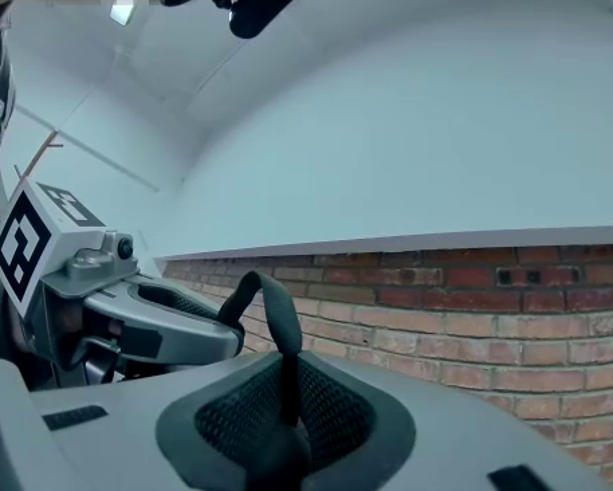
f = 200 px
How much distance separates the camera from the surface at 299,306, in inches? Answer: Approximately 26.9 in.
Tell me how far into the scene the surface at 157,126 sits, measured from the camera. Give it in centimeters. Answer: I'd say 181.1 cm.
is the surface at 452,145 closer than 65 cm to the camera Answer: Yes
